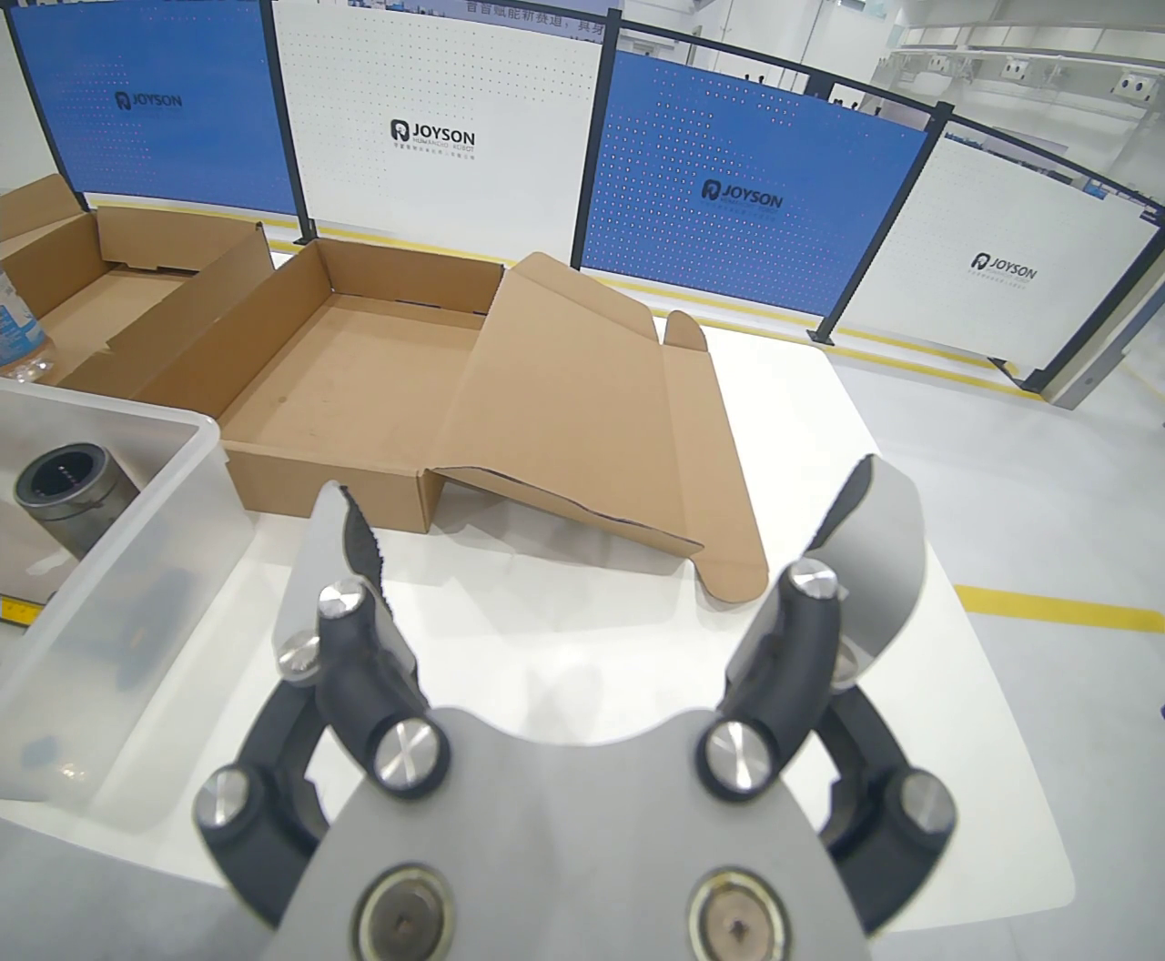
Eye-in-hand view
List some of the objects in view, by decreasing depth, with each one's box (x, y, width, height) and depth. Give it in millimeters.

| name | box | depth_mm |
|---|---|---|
| white barrier panel | [842, 137, 313, 231] | 2032 |
| blue barrier panel | [582, 52, 342, 263] | 2004 |
| white barrier panel | [275, 3, 326, 257] | 1967 |
| open cardboard box | [136, 240, 631, 362] | 425 |

